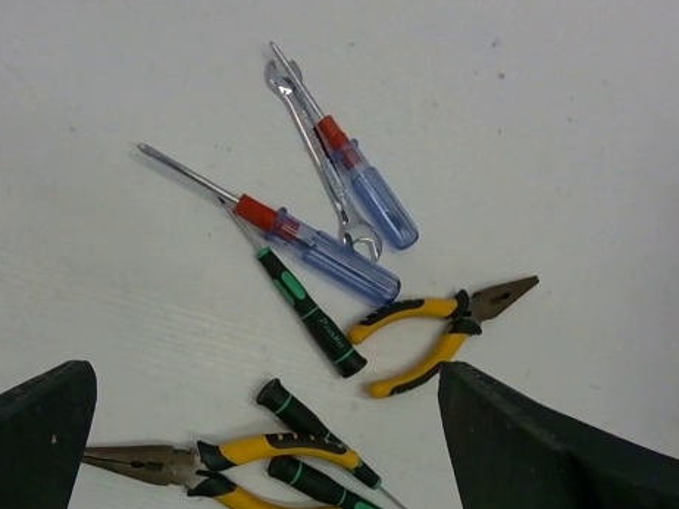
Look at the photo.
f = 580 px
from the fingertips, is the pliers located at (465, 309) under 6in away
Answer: no
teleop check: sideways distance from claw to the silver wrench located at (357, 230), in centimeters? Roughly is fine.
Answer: 5cm right
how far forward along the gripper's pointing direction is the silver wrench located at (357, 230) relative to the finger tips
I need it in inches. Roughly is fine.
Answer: approximately 8in
